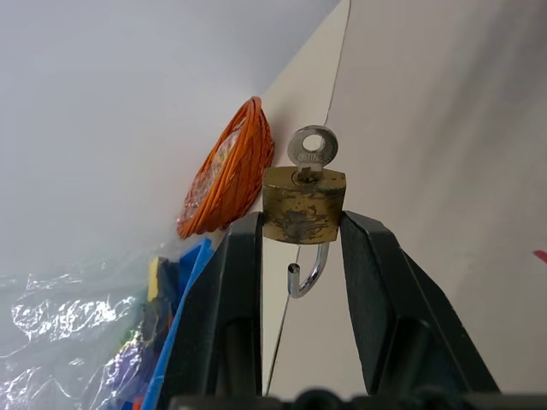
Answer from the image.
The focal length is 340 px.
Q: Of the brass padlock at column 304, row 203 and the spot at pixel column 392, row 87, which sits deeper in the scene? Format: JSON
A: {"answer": "spot at pixel column 392, row 87"}
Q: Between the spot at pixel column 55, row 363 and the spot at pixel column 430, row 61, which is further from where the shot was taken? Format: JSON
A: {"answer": "spot at pixel column 55, row 363"}
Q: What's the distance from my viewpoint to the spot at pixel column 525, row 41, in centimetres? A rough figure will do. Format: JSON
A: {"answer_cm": 20}
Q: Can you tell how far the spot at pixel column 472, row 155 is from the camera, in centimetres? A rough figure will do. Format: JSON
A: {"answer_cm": 20}
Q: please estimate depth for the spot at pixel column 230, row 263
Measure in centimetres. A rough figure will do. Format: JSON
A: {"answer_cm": 7}
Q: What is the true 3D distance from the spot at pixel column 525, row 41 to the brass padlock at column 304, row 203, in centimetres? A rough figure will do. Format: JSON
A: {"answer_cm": 20}
